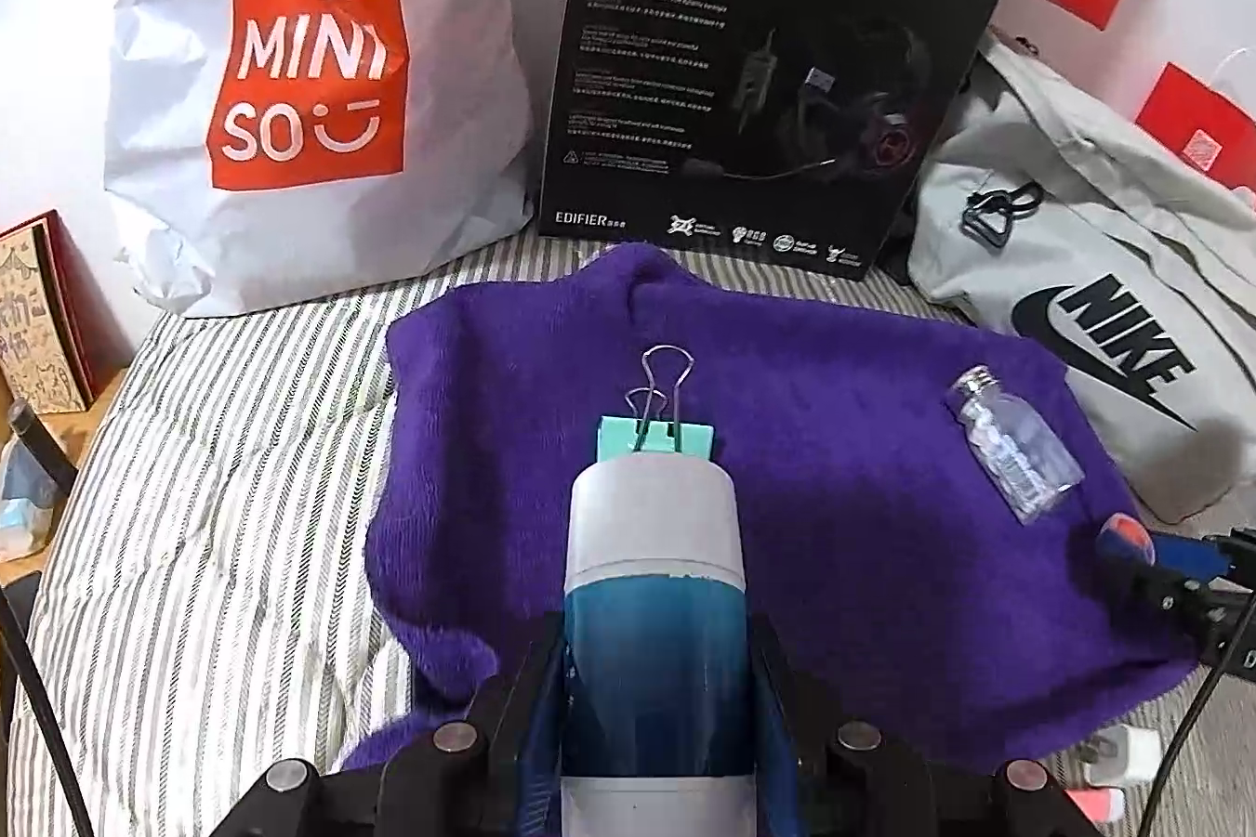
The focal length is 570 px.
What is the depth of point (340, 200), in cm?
18.4
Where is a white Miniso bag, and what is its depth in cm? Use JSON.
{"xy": [319, 125], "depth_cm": 14.9}
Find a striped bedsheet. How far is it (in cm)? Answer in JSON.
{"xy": [210, 636], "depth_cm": 14.9}
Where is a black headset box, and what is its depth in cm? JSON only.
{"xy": [768, 41], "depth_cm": 20.4}
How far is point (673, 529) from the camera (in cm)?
10.1
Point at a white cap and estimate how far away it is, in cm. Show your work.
Position in the image: (650, 511)
Edges: (568, 523), (738, 520)
Span in the image = √((738 − 568)² + (523 − 520)²) = 170 px
Actual span ≈ 3.3 cm
Depth = focal length × actual span ÷ span in the image = 570 × 3.3 ÷ 170 = 11.1 cm
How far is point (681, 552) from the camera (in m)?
0.10
